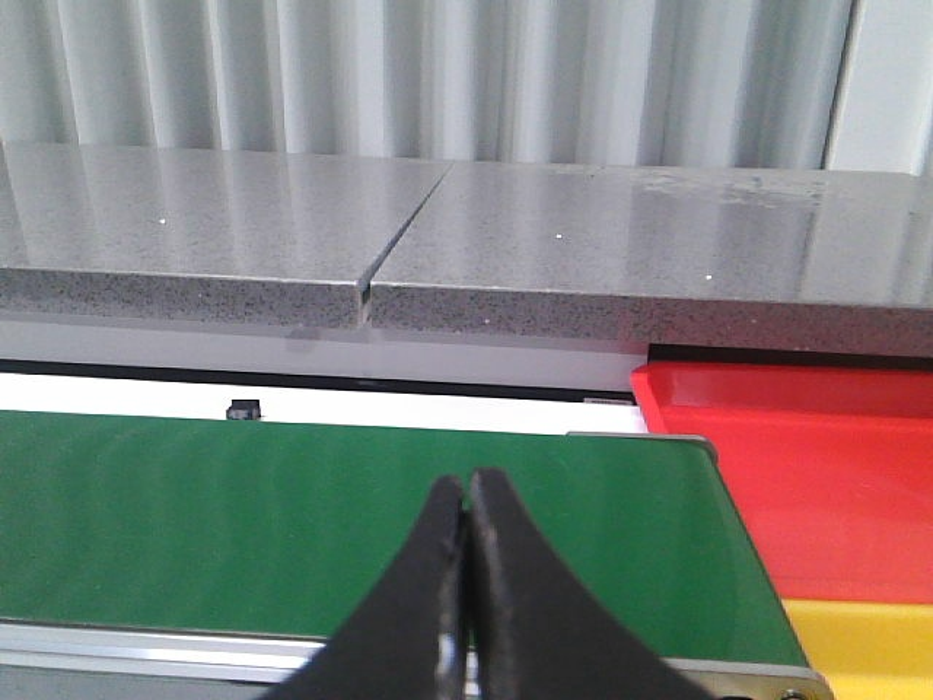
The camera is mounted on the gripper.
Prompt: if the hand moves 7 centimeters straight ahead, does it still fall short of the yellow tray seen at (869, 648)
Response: yep

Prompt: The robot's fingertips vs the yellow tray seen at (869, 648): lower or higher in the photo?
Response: In the photo, the robot's fingertips appear higher than the yellow tray seen at (869, 648).

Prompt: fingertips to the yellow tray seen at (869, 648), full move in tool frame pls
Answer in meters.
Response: It's 0.18 meters right, 0.18 meters down and 0.16 meters forward.

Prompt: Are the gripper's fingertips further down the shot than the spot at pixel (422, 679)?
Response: Nope.

